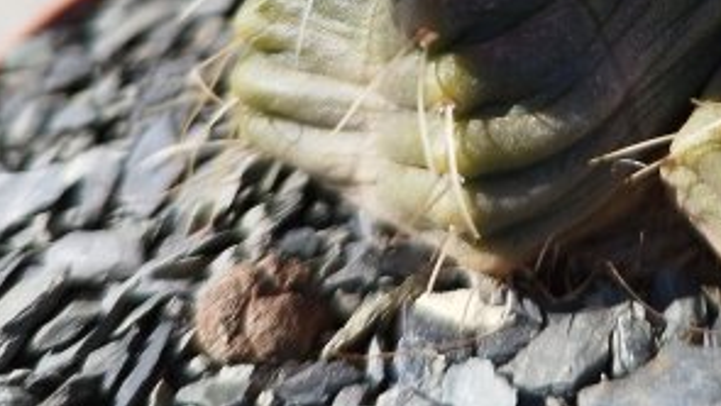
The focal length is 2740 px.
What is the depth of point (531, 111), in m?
0.211
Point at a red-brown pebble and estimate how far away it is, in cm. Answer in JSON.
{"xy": [262, 314], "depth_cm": 22.4}
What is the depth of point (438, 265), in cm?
22.0
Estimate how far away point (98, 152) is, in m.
0.250
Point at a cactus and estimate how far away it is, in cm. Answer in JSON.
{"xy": [658, 11], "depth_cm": 21.4}
